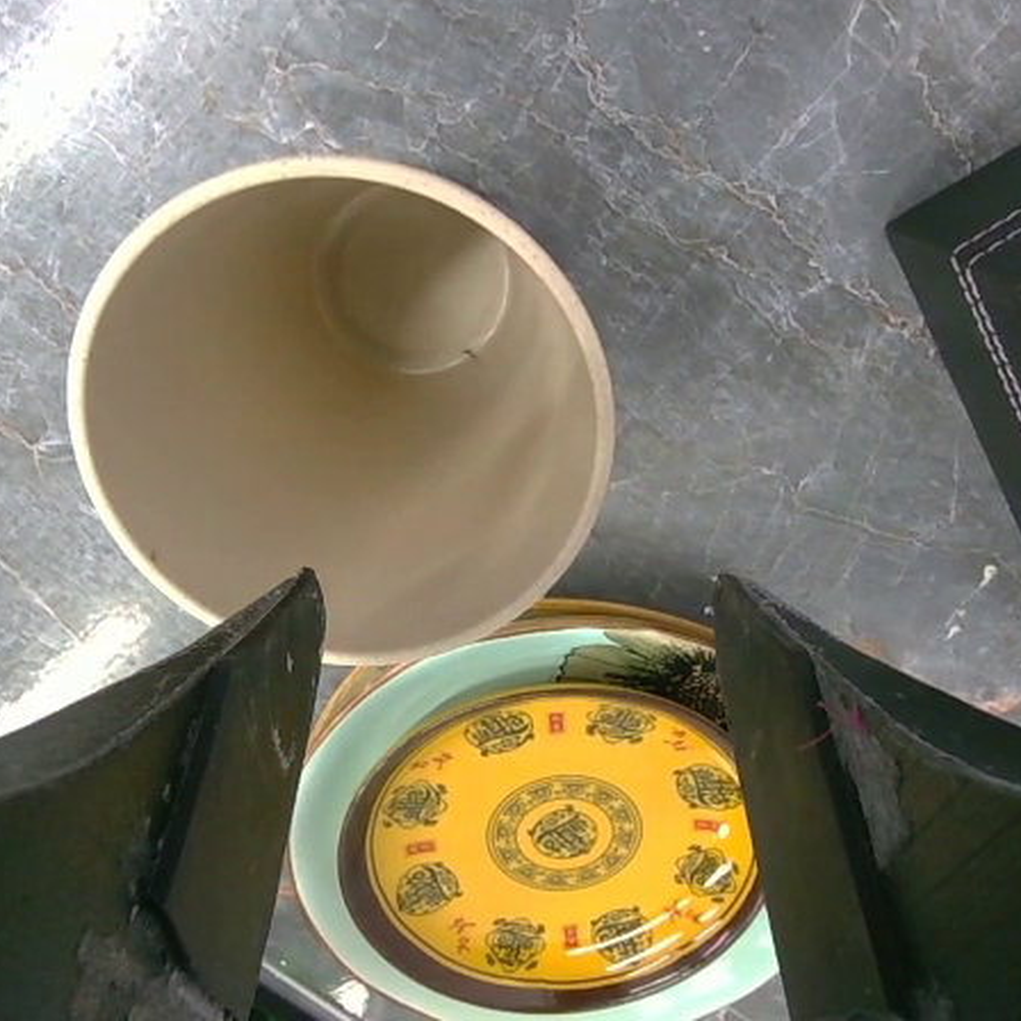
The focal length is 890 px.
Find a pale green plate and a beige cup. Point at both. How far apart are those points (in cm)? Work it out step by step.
Pale green plate: at (479, 668), depth ≈ 27.7 cm
Beige cup: at (338, 372), depth ≈ 24.8 cm
Offset in the image plane ≈ 9.6 cm
Depth offset = 27.7 - 24.8 = 2.9 cm
Straight-line distance = sqrt(offset in the image plane^2 + depth offset^2) = sqrt(9.6^2 + 2.9^2) = 10.0 cm
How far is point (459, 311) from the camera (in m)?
0.263
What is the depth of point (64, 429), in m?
0.276
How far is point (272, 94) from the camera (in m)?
0.239
